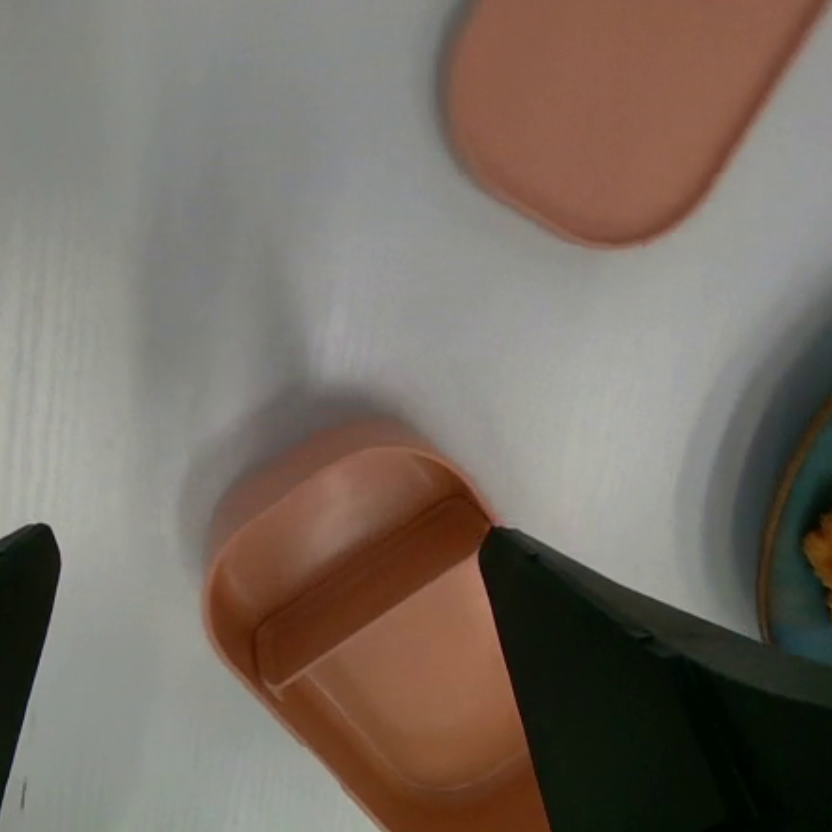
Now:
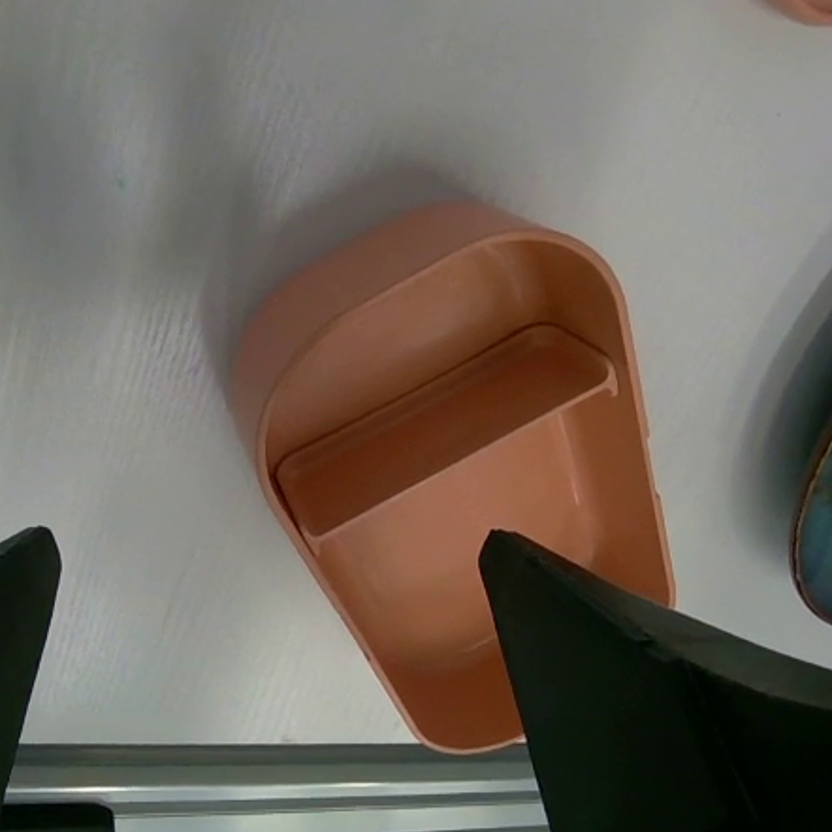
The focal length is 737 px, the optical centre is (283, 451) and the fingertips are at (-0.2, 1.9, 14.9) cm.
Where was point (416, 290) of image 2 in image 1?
[335, 484]
